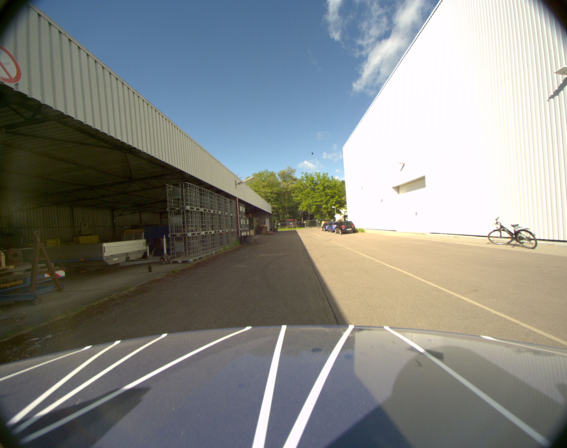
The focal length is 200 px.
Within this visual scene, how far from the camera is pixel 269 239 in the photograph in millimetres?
22266

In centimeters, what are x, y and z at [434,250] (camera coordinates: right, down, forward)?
(679, 110, 899)

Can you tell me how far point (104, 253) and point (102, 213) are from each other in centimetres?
1832

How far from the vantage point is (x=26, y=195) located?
1276 cm

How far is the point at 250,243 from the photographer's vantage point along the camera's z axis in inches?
627

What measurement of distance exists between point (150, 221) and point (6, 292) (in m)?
25.9

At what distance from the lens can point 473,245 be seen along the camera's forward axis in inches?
362

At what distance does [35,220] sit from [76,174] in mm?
8230

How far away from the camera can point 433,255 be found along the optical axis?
26.5 feet

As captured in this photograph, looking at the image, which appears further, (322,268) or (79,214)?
(79,214)

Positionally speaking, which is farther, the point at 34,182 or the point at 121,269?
the point at 34,182

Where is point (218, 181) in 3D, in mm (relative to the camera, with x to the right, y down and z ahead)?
(-4025, -2753, 12189)

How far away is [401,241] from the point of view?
12680 mm

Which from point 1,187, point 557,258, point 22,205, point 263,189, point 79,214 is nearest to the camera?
point 557,258

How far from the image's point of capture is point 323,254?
10209mm

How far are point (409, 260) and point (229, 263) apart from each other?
7530 millimetres

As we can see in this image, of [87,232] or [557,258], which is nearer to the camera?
[557,258]

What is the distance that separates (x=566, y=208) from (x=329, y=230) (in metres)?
22.9

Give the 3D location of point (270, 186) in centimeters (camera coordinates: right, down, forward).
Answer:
(-372, -1062, 5289)

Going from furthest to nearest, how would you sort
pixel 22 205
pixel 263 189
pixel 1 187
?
pixel 263 189 > pixel 22 205 > pixel 1 187

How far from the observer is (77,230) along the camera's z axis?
17350mm

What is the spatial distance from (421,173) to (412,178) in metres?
1.22

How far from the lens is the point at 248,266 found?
8.14 metres
